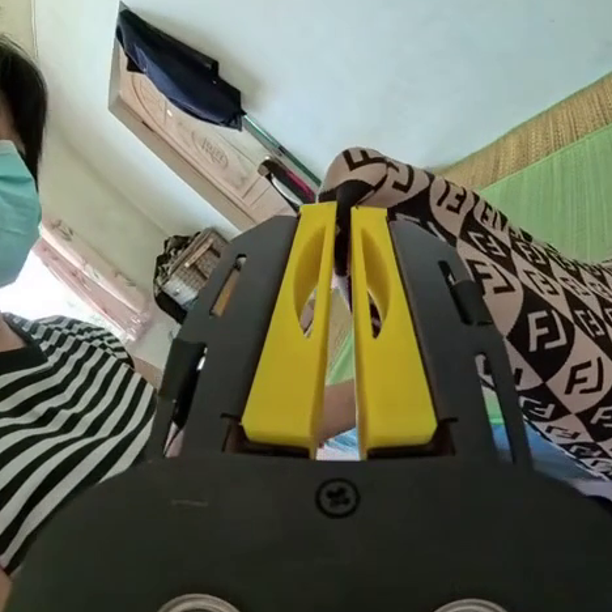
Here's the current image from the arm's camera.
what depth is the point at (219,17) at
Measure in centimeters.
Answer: 145.3 cm
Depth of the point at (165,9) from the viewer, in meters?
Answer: 1.548 m
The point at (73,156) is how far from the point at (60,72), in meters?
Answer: 1.270 m
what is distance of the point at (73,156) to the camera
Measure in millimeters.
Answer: 3791 mm
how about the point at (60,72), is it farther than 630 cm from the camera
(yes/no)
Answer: no
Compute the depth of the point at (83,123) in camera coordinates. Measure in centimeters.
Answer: 323.3 cm
